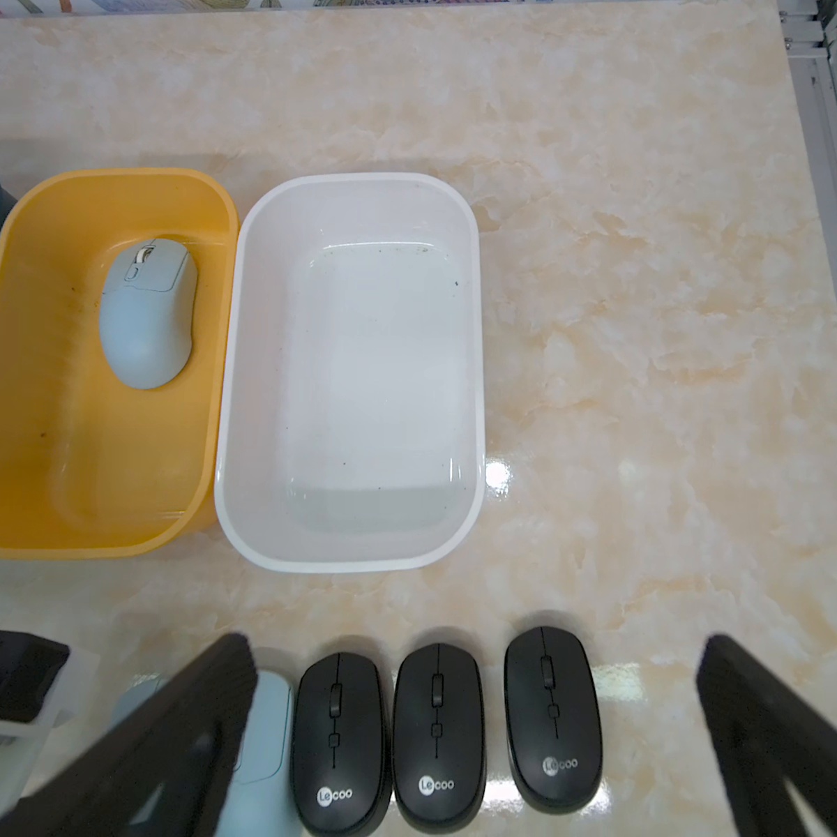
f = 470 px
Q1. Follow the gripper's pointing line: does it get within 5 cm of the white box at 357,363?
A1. no

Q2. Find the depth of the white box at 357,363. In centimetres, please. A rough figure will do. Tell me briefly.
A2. Looks like 36 cm.

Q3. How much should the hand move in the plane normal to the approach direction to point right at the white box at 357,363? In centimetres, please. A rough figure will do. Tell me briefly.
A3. Go 9 cm left and 5 cm down.

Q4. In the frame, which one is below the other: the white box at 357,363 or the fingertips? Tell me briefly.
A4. The fingertips appear below the white box at 357,363 in the frame.

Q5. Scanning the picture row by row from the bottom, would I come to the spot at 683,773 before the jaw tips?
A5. Yes.

